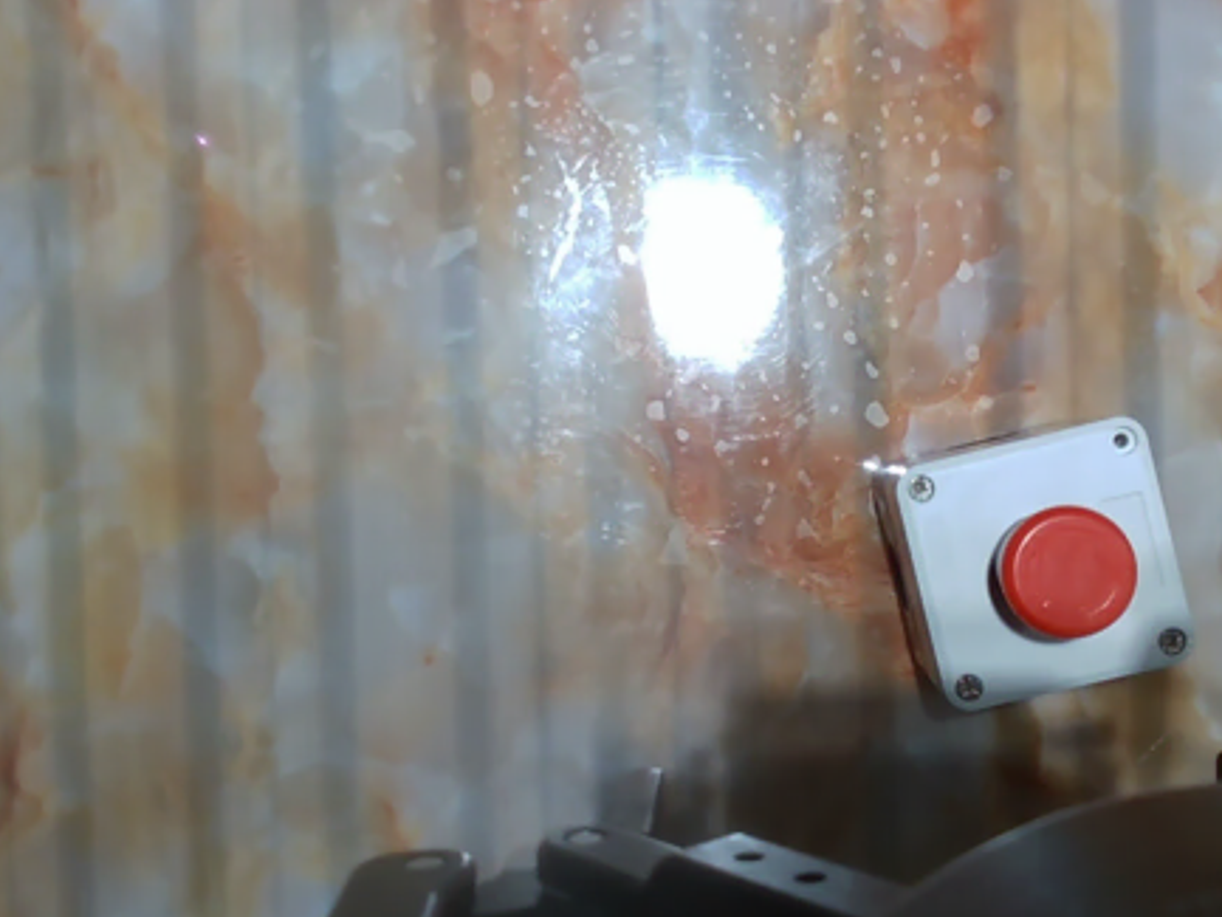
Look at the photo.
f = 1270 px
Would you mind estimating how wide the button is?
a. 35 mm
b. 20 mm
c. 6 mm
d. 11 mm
a

